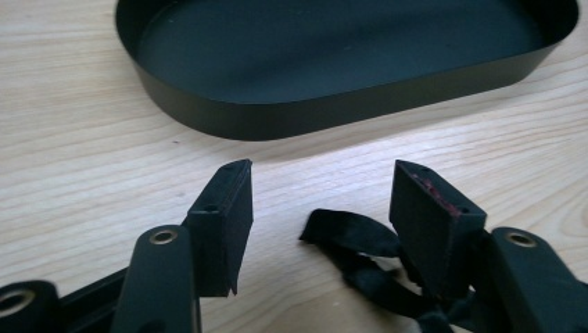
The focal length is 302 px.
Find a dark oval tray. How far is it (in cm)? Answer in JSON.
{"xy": [333, 104], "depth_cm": 15.1}
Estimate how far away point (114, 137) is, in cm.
15.8
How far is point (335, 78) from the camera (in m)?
0.188
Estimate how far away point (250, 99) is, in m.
0.175
